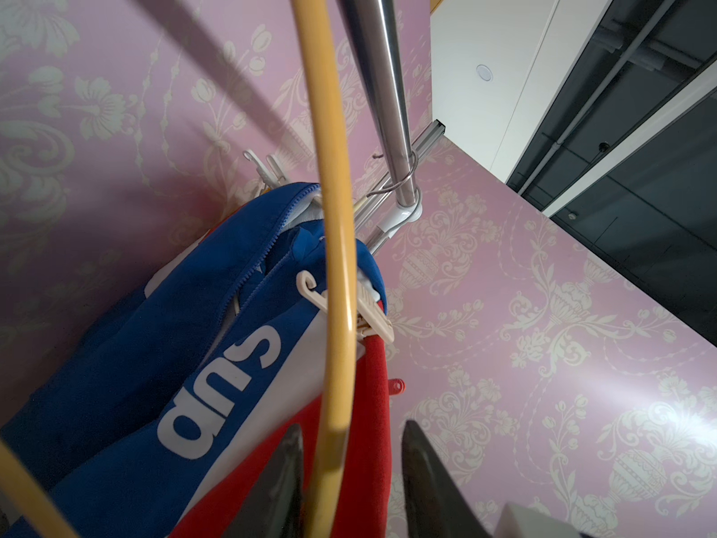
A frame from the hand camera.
What distance is pixel column 328, row 216 from the camera at?
=> Around 0.074 m
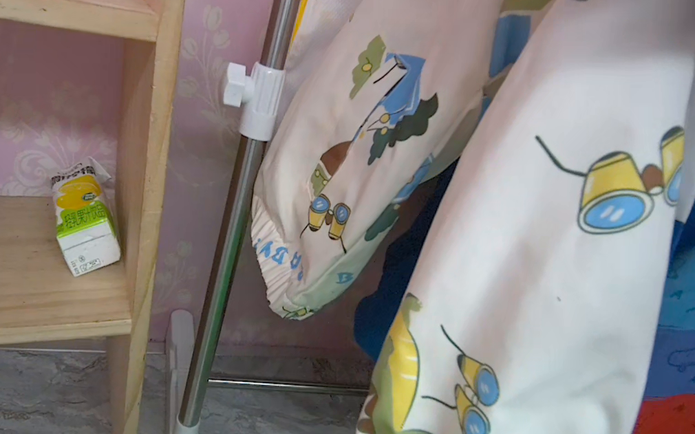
What distance is pixel column 423, row 114 from the camera at?
=> Around 0.298 m
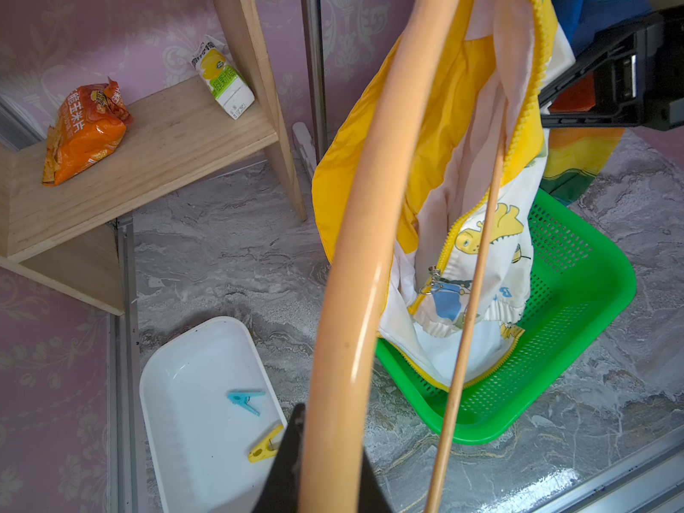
What distance is pixel column 6, row 26 from the camera at?
=> Around 0.360 m
